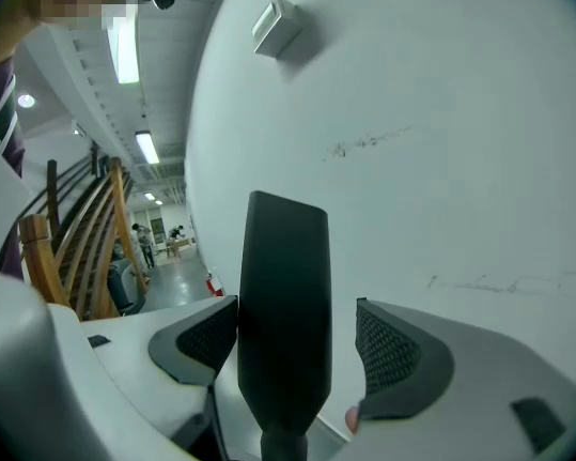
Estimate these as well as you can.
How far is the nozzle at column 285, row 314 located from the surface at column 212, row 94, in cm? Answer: About 93.7cm
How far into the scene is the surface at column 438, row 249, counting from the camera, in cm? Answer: About 11.8cm
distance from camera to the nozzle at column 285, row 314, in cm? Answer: About 10.2cm
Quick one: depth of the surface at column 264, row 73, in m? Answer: About 0.249m
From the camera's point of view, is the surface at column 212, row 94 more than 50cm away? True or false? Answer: True
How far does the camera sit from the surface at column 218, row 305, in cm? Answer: About 9.2cm
